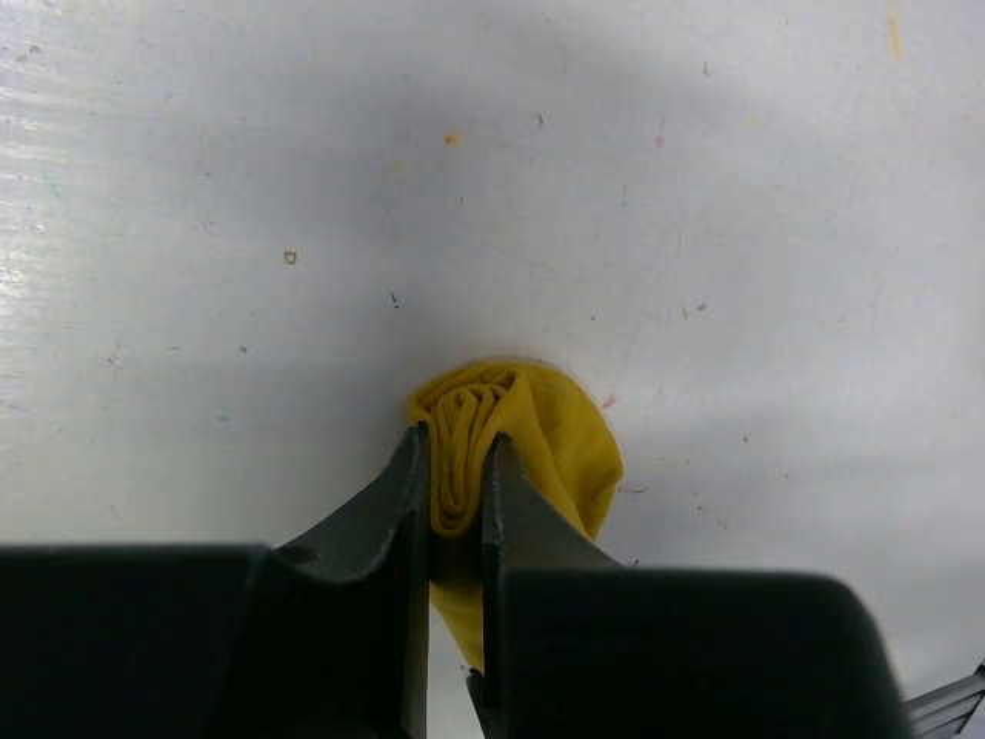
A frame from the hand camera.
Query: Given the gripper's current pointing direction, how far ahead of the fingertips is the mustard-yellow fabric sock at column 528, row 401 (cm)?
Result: 1.1 cm
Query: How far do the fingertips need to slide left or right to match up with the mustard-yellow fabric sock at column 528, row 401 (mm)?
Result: right by 16 mm
